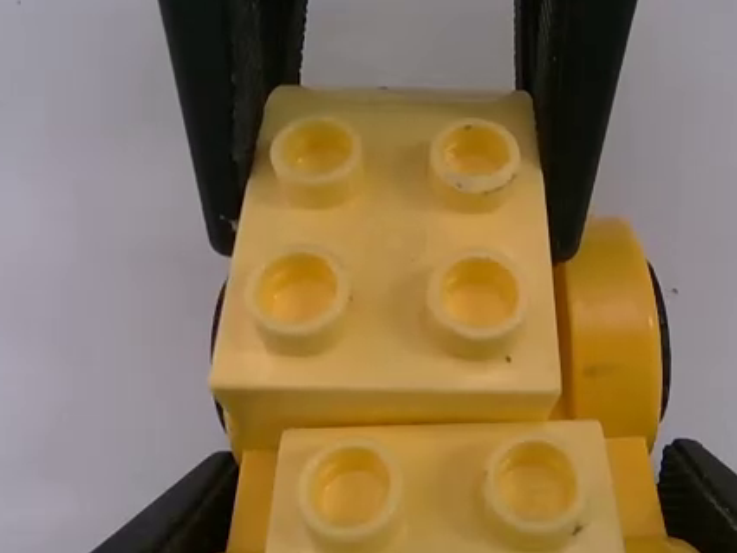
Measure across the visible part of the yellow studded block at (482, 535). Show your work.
True size ≈ 3.1 cm
Edge pixels: (269, 535), (621, 535)
Apparent size = 621 − 269 = 352 px
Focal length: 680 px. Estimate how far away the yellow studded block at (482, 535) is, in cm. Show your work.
Distance = focal length × true size / apparent size = 680 × 3.1 / 352 = 6.0 cm
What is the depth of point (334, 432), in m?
0.07
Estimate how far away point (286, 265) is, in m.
0.07
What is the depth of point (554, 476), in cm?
6.2
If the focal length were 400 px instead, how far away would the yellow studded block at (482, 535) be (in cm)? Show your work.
Distance = focal length × true size / apparent size = 400 × 3.1 / 352 = 3.5 cm
